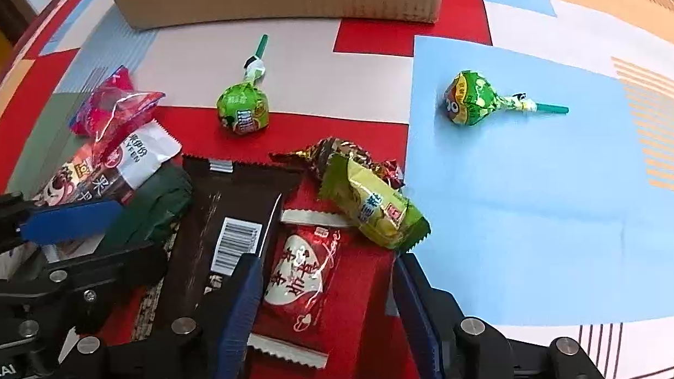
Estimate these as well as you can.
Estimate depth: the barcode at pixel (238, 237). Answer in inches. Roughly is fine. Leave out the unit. 5
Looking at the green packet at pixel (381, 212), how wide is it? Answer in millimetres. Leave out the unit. 19
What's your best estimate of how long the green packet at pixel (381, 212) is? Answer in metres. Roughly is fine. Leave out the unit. 0.04
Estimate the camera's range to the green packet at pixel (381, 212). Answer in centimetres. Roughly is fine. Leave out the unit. 12
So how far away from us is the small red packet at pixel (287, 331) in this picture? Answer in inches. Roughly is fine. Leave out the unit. 4
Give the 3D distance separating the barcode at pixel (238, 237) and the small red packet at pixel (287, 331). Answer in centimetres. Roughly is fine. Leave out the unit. 4
